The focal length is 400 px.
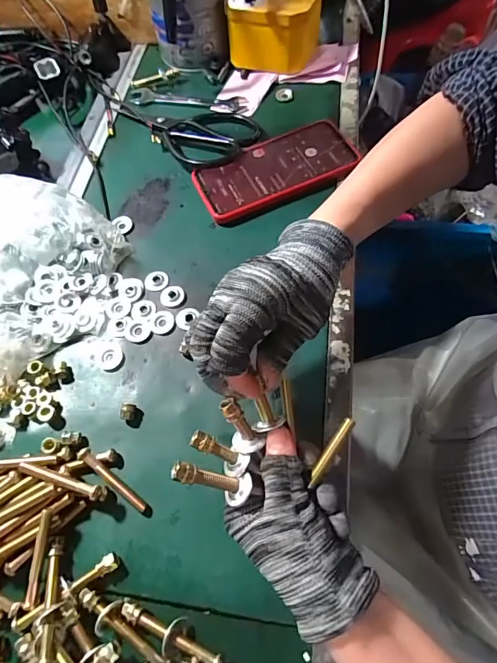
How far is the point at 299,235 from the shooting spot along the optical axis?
10.29 inches

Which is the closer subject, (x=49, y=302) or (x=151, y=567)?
(x=151, y=567)

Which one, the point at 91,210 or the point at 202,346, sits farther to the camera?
the point at 91,210

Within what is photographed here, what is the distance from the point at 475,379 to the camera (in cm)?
37.1

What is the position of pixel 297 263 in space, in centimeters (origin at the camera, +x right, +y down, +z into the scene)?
(2.9, -4.0, 23.8)

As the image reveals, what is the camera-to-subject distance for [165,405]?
0.33 metres

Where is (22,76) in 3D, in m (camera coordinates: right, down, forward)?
(-0.296, -0.335, 0.530)

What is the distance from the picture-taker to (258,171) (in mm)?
419

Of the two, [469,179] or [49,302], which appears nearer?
[469,179]

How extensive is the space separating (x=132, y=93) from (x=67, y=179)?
0.479 ft

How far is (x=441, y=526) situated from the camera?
346mm

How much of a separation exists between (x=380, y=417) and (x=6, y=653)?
364mm

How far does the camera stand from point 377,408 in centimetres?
44.1

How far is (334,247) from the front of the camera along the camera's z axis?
255 millimetres

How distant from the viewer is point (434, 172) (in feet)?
0.98

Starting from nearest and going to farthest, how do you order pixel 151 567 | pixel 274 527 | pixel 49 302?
pixel 274 527, pixel 151 567, pixel 49 302

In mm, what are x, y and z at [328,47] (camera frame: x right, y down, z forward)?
(99, -352, 503)

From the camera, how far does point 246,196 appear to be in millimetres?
408

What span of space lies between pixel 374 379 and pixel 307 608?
290 millimetres

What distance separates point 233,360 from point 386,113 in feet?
2.62

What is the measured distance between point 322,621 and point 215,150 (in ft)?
1.42

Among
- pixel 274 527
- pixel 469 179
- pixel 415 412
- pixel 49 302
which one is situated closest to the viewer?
pixel 274 527

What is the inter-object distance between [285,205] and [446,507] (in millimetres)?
313
